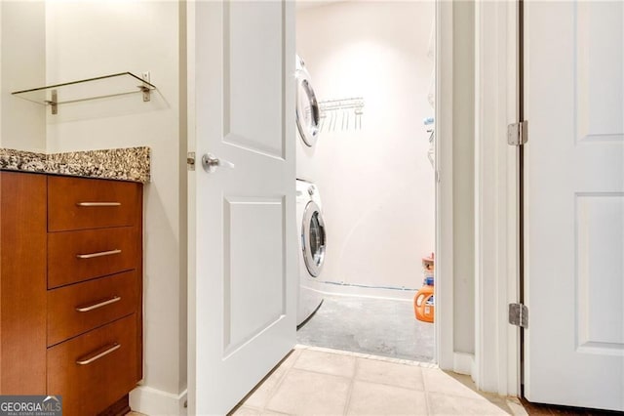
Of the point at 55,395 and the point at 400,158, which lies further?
the point at 400,158

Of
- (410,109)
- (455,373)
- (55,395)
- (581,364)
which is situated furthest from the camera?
(410,109)

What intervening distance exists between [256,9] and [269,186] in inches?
28.9

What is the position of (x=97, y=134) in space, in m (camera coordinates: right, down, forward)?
(-0.84, -0.29, 1.12)

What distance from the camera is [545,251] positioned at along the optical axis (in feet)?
3.48

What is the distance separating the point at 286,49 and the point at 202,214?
99 cm

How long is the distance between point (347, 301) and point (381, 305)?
0.28 meters

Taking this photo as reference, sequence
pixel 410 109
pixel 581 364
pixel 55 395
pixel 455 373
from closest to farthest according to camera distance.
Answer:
pixel 55 395 < pixel 581 364 < pixel 455 373 < pixel 410 109

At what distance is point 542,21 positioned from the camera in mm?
1063

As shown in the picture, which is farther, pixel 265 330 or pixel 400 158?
pixel 400 158

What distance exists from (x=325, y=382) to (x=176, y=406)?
1.91 feet

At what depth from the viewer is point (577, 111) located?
105cm

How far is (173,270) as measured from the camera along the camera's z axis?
1028mm

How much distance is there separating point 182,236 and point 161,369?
1.63ft

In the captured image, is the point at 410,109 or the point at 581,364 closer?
the point at 581,364

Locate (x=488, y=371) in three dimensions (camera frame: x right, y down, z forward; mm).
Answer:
(720, 664, 1158)

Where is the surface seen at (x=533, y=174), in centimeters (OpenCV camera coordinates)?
(84, -13, 108)

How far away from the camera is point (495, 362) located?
1154 mm

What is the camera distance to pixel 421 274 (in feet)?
7.81

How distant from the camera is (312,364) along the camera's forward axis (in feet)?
4.50

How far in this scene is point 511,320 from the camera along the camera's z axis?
3.71 feet

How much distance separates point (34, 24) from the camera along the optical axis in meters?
1.21

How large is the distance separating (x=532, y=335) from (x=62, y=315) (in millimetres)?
1581
